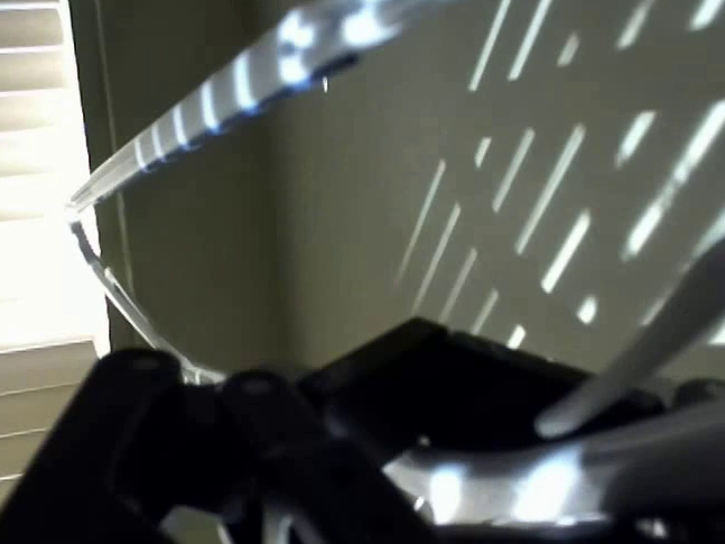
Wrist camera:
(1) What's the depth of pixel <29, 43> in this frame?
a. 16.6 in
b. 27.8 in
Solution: a.
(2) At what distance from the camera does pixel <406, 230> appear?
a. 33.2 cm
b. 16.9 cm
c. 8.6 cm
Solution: a.
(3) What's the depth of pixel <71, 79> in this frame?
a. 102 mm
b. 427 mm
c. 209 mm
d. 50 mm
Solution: b.
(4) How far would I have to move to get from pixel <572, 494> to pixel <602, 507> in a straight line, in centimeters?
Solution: 0.4 cm.
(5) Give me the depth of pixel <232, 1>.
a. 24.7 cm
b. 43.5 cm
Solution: b.
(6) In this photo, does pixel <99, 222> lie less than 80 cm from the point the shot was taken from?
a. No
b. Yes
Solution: b.
